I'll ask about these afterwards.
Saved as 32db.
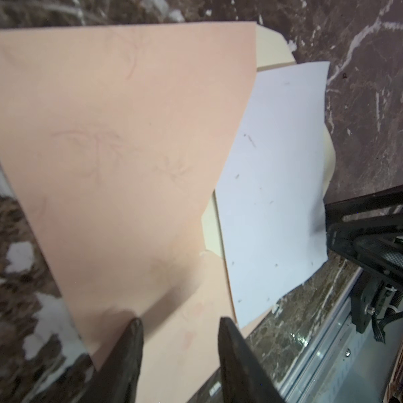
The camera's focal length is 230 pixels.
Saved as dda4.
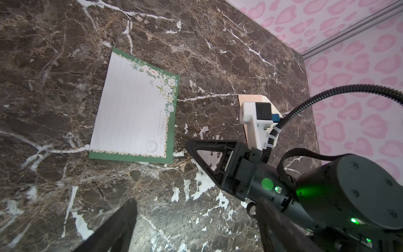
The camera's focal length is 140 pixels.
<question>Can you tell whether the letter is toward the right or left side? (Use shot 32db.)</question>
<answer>right</answer>
